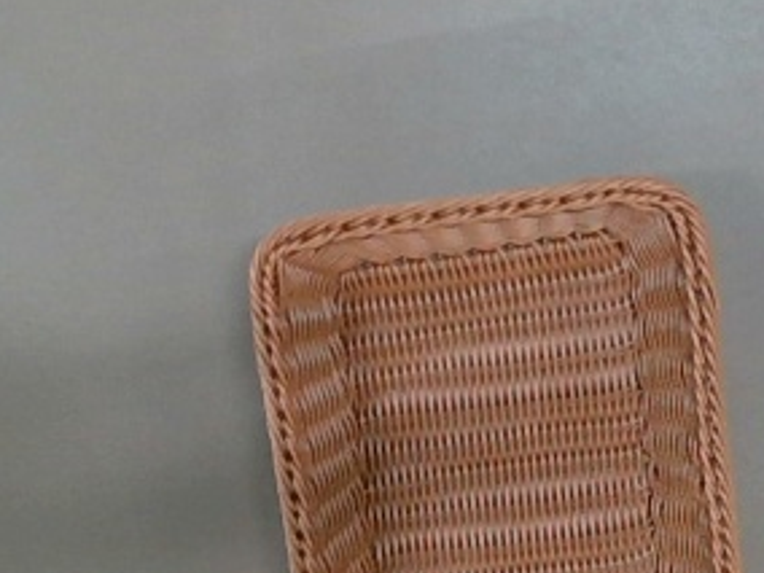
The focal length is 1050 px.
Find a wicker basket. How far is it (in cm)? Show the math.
Location: (490, 369)
Edges: (286, 523), (727, 470)
Apparent span = sqrt((727 - 286)^2 + (523 - 470)^2) = 444 px
Real span ≈ 23.9 cm
Depth = focal length * real span / apparent span = 1050 * 23.9 / 444 = 56.5 cm
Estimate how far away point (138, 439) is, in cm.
61.5
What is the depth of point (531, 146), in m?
0.59
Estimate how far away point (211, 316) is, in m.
0.61
